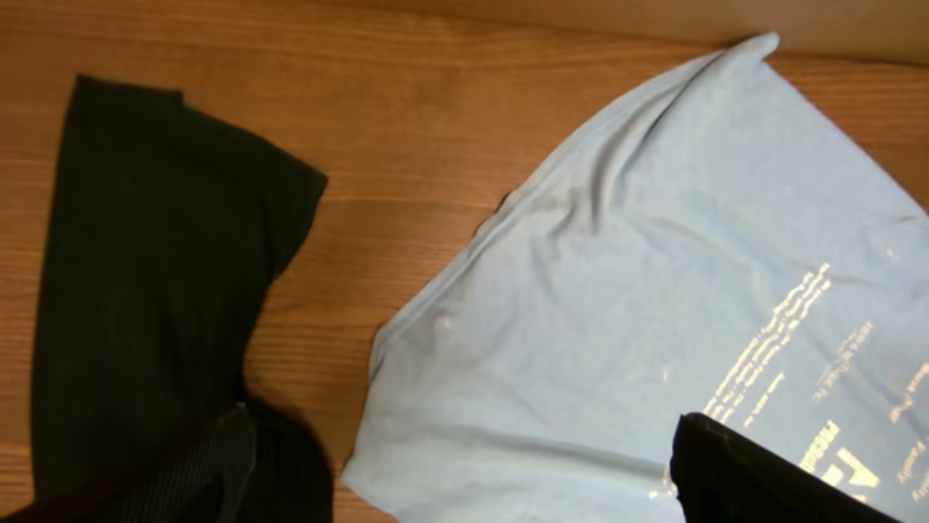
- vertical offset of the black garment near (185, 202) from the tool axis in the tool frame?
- down: 47mm
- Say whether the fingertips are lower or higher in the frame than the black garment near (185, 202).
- lower
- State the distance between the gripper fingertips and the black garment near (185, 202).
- 359mm
